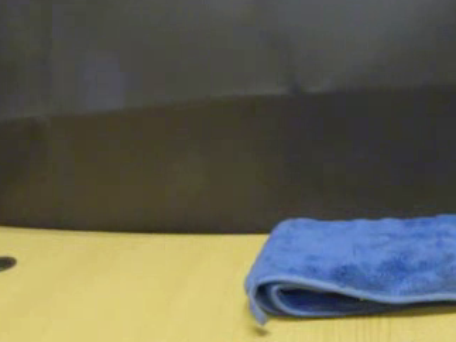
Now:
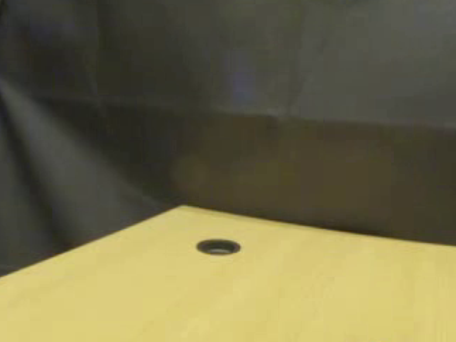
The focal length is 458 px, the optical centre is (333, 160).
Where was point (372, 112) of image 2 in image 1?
[130, 95]
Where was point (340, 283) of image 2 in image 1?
[94, 293]
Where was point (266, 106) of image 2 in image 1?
[30, 108]
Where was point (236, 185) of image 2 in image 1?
[28, 198]
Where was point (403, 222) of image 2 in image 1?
[190, 214]
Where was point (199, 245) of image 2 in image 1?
out of view
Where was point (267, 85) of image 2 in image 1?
[28, 85]
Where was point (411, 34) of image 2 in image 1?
[159, 2]
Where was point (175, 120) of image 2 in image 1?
out of view
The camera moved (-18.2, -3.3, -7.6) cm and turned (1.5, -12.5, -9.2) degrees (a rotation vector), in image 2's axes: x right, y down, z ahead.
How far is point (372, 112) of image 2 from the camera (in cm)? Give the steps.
In image 1: (130, 95)
Lens distortion: too large to triangulate
Estimated depth ≈ 68.4 cm
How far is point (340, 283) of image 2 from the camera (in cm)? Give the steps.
In image 1: (94, 293)
Lens distortion: too large to triangulate
Estimated depth ≈ 52.3 cm
